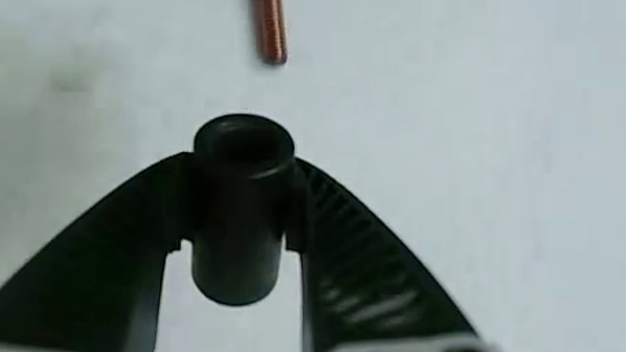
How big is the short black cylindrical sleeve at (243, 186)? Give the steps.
True size ≈ 4.3 cm
Opposite edges: (237, 306), (248, 115)
Size in pixels = √((248 − 237)² + (306 − 115)²) = 191 px
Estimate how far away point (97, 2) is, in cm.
23.7
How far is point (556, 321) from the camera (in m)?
0.233
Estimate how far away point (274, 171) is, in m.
0.121
